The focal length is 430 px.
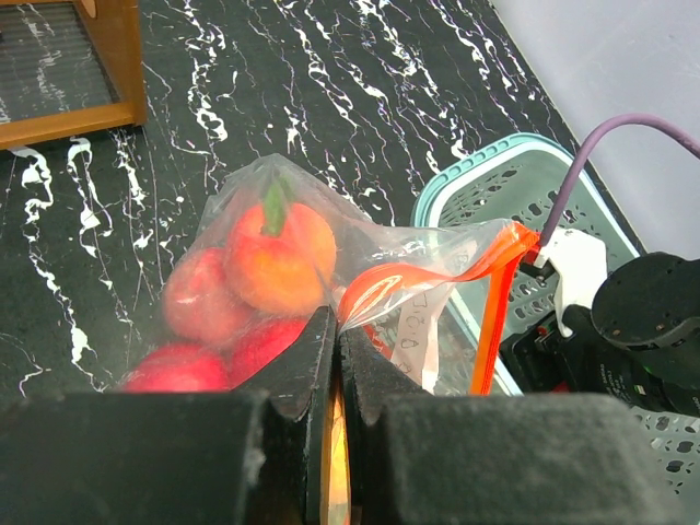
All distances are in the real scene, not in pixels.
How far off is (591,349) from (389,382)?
0.274 metres

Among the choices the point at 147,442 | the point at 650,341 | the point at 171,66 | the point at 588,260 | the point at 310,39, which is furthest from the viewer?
the point at 310,39

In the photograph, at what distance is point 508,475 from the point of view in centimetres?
3.0

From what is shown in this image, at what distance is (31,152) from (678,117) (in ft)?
2.582

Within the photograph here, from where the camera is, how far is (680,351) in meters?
0.214

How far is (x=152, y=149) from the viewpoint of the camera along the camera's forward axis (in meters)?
0.419

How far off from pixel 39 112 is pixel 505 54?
647 mm

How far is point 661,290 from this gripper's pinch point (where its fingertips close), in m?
0.183

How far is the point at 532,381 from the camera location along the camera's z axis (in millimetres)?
320

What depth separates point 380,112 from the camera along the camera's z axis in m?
0.543

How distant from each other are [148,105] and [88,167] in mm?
92

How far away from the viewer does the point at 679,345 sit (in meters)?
0.212

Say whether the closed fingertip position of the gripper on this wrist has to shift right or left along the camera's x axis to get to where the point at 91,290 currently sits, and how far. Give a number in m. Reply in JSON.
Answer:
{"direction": "left", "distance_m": 0.209}

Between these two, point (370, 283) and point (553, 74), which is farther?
point (553, 74)

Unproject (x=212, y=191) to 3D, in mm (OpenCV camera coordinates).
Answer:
(-128, -73, 425)

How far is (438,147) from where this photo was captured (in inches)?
21.94

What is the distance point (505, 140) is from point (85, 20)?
0.419m

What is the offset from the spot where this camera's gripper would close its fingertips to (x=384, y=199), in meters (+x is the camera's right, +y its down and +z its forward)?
(0.051, -0.095, 0.347)

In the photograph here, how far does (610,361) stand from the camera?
291 millimetres

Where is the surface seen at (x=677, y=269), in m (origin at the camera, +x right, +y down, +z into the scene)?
(0.174, 0.002, 0.219)

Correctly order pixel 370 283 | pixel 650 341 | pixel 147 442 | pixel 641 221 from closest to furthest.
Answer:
pixel 147 442, pixel 370 283, pixel 650 341, pixel 641 221

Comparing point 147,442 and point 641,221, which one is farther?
point 641,221

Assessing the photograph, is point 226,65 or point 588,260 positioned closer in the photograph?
point 588,260

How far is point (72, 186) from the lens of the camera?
0.380 metres

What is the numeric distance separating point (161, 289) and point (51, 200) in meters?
0.122

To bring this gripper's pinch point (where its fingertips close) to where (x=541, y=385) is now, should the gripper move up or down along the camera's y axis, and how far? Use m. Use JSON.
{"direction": "down", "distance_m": 0.072}

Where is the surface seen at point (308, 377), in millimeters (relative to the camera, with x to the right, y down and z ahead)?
(-7, 23, 89)
